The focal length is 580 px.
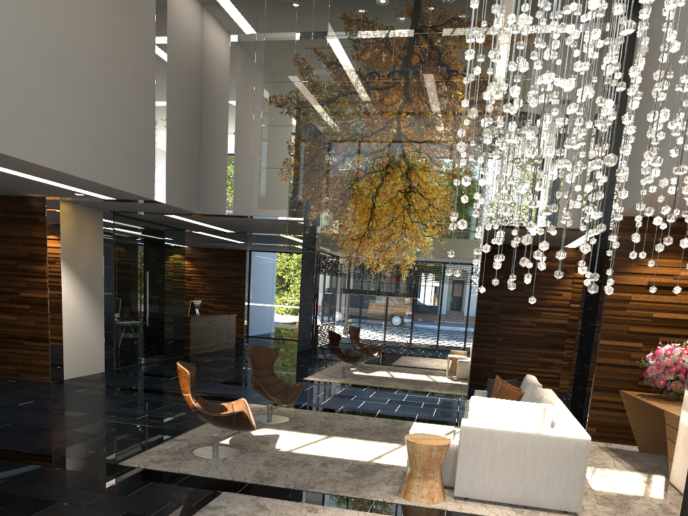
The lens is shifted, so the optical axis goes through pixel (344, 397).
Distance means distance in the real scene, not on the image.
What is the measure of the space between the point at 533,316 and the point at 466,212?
4315 millimetres

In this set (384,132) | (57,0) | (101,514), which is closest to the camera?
(101,514)

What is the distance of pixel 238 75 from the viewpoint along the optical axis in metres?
9.05

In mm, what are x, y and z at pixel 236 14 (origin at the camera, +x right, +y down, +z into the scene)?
(-1647, -5882, 8903)

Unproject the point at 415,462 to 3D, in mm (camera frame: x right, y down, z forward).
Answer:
(597, 545, 4831)

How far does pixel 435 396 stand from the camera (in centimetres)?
918

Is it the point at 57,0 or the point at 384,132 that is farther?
the point at 384,132

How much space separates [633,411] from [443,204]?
11.8ft

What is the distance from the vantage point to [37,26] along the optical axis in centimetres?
587

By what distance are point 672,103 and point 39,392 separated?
27.4 feet

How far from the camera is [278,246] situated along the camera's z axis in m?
16.3

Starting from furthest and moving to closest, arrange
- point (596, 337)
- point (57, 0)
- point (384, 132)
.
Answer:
point (384, 132) > point (596, 337) > point (57, 0)

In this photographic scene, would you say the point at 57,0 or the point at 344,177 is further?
the point at 344,177

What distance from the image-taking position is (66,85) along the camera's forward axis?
249 inches

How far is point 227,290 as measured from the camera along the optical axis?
18918 millimetres

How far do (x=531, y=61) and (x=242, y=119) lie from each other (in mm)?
4375

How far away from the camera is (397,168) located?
7.87 meters

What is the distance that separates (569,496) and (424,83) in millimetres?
5772

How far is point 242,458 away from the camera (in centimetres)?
575

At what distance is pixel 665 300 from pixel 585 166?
4.54m

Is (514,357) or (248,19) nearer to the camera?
(248,19)

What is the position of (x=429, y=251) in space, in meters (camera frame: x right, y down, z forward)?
(1.18, -2.00, 7.95)

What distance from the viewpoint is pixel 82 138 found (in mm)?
6675
